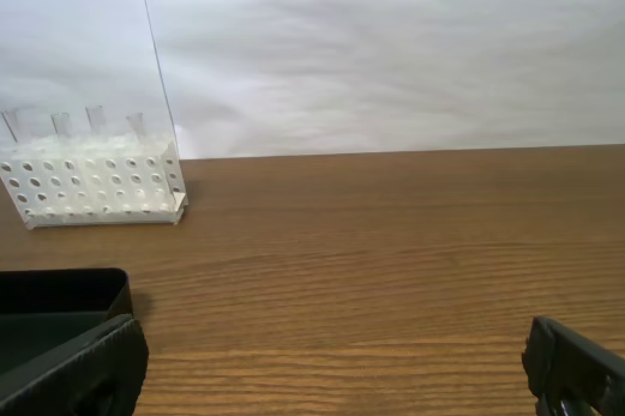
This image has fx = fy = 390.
Which is closer to the manipulator's fingertips, the rack near (94, 181) or the tray near (24, 294)? Return JSON. -> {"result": "tray"}
